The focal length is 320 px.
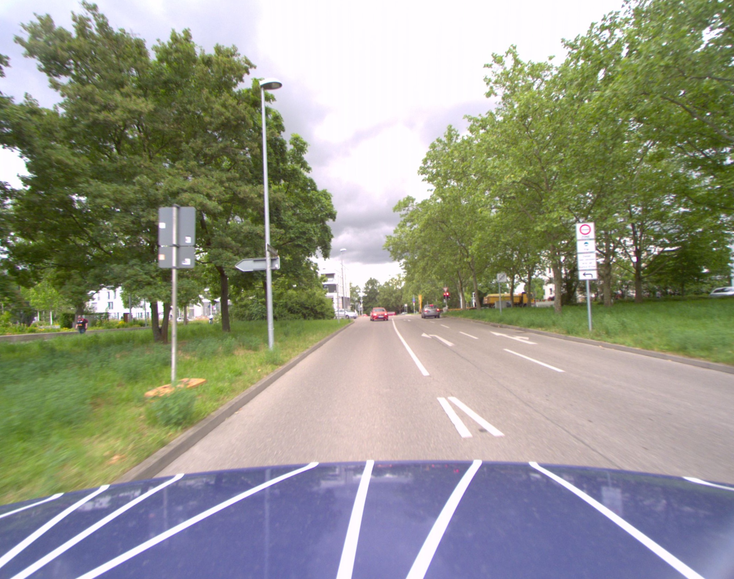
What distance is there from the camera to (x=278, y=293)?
35.1m

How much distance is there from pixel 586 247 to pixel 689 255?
32136mm

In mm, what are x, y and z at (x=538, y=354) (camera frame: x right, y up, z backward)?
(4912, -1873, -8952)

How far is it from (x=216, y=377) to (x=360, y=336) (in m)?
9.70

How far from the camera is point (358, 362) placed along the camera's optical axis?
8.77 metres

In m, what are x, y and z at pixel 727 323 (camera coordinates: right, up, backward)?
(11.65, -1.09, -10.07)

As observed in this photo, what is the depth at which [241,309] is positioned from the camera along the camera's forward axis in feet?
110

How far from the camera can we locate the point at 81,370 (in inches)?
303

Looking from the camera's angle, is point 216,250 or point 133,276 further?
point 216,250

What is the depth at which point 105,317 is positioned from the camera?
29047 millimetres

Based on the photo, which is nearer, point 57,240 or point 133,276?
point 133,276

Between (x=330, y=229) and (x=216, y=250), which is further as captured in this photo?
(x=330, y=229)

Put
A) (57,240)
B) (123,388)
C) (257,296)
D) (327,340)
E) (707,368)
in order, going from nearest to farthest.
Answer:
(123,388) → (707,368) → (57,240) → (327,340) → (257,296)

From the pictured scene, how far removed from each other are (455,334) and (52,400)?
1386cm

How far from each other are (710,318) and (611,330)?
4097 millimetres

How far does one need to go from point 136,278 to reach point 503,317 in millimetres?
18099

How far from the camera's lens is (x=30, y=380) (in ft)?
19.1

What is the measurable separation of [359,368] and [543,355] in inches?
207

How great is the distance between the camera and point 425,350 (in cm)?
1041

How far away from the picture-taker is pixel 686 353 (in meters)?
6.90

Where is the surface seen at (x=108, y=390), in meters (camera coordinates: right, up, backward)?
(-4.50, -1.75, -5.52)

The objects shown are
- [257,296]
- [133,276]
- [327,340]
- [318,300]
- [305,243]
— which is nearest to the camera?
[133,276]

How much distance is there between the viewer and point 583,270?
11154 mm
